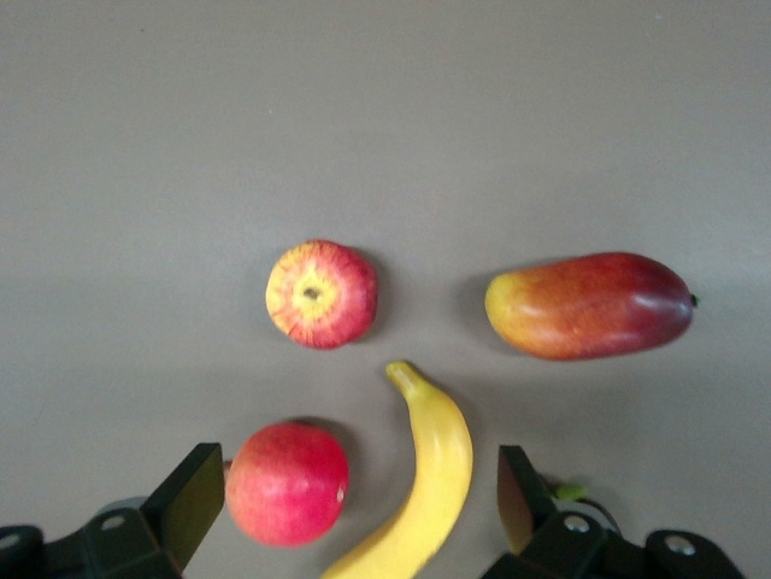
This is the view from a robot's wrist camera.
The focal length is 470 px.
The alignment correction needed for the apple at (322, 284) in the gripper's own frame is 30 mm left and 58 mm up.
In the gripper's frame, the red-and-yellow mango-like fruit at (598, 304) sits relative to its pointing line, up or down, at 47 mm up.
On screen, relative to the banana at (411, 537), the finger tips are higher.
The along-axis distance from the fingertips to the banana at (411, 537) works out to 131 mm.
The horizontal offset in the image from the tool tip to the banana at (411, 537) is 25 mm right.
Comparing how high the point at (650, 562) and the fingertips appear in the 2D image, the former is lower.
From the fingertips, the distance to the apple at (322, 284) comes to 140 mm.
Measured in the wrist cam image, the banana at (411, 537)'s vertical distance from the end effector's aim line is 109 mm down.
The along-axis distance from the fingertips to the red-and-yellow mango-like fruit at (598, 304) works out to 110 mm.
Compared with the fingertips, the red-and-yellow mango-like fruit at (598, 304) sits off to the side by 131 mm right.
